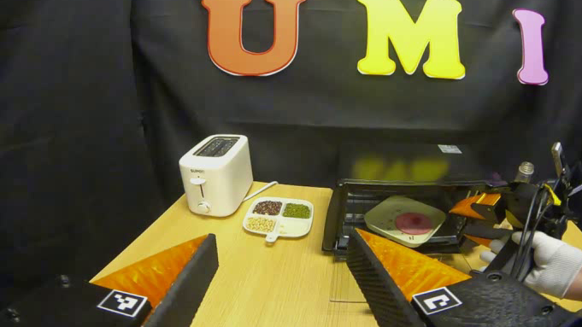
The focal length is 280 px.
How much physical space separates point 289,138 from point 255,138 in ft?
0.318

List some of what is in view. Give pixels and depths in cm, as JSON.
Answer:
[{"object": "table", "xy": [270, 322], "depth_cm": 35.8}]

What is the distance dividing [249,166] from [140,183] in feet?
1.305

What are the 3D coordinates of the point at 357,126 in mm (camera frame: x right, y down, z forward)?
(186, -113, 737)

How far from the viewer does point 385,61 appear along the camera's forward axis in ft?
2.197

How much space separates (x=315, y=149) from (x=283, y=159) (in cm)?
10.0

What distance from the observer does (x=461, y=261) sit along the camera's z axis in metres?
0.438

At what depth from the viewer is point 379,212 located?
21.34 inches

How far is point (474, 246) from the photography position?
0.434 m

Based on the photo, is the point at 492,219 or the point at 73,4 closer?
the point at 492,219

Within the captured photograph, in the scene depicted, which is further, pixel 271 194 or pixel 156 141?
pixel 156 141

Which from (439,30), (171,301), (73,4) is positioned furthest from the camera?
(439,30)

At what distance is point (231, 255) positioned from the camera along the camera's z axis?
0.500m

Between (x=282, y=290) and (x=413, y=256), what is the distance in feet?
1.222

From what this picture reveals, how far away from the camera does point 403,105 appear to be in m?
0.704

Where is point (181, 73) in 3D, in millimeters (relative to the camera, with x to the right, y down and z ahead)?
(-323, -290, 714)

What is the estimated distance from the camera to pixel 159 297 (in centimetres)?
8.5

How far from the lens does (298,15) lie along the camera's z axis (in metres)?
0.635
